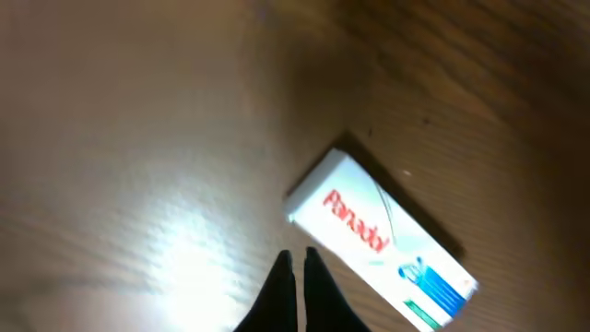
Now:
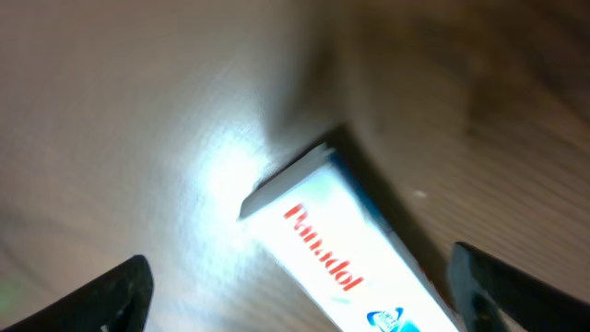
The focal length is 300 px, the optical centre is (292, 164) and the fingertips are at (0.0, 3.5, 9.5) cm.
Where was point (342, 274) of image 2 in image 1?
[373, 240]
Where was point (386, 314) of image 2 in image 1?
[411, 265]
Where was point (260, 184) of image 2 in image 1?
[291, 187]
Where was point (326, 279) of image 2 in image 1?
[363, 248]
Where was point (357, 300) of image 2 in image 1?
[388, 259]
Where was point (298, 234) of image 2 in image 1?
[336, 215]
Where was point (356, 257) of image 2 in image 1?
[382, 224]
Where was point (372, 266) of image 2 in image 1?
[395, 229]
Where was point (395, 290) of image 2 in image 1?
[415, 245]
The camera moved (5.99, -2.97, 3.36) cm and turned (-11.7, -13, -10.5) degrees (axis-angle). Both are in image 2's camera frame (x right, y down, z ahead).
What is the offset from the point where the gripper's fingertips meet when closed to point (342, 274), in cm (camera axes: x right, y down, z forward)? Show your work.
In image 1: (373, 240)
Lens distortion: small
Corrected for the turn = (373, 240) rotated by (11.7, 13, 10.5) degrees = (436, 201)
Shift in x = 436 - 342 = 94 px
Pixels from centre = 436 - 292 = 144 px
Depth = (focal length * move right - pixels from centre * move ahead) / shift = (300 * 5.99 - 144 * 3.36) / 94 = (1797 - 483.84) / 94 = 1313.16 / 94 = 14.0 cm
Right of the camera = (x - centre x) * depth / focal length = (342 - 292) * 14.0 / 300 = 2.3 cm
Down from the camera = (y - centre y) * depth / focal length = (274 - 164) * 14.0 / 300 = 5.1 cm
From the fingertips = (right, down, depth) - fingertips = (2.3, 5.1, 14.0) - (0.0, 3.5, 9.5) = (2.3, 1.6, 4.5) cm
Between the fingers? no
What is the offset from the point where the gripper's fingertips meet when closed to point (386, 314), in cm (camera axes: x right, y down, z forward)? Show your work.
In image 1: (411, 265)
Lens distortion: small
Corrected for the turn = (411, 265) rotated by (11.7, 13, 10.5) degrees = (472, 235)
Shift in x = 472 - 386 = 86 px
Pixels from centre = 472 - 292 = 180 px
Depth = (focal length * move right - pixels from centre * move ahead) / shift = (300 * 5.99 - 180 * 3.36) / 86 = (1797 - 604.8) / 86 = 1192.2 / 86 = 13.9 cm
Right of the camera = (x - centre x) * depth / focal length = (386 - 292) * 13.9 / 300 = 4.4 cm
Down from the camera = (y - centre y) * depth / focal length = (314 - 164) * 13.9 / 300 = 7.0 cm
From the fingertips = (right, down, depth) - fingertips = (4.4, 7.0, 13.9) - (0.0, 3.5, 9.5) = (4.4, 3.5, 4.4) cm
Between the fingers? no
